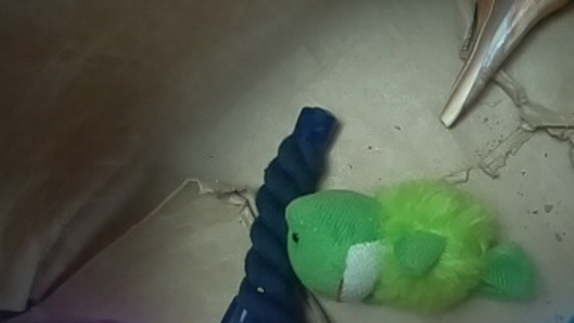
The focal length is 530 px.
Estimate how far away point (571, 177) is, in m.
0.185
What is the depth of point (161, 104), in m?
0.187
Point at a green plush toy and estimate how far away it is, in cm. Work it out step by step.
Pixel: (412, 245)
Edge pixels: (291, 261), (493, 239)
Span in the image = √((493 − 291)² + (261 − 239)²) = 203 px
True span ≈ 6.2 cm
Depth = focal length × true span ÷ span in the image = 530 × 6.2 ÷ 203 = 16.2 cm
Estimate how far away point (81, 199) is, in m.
0.190
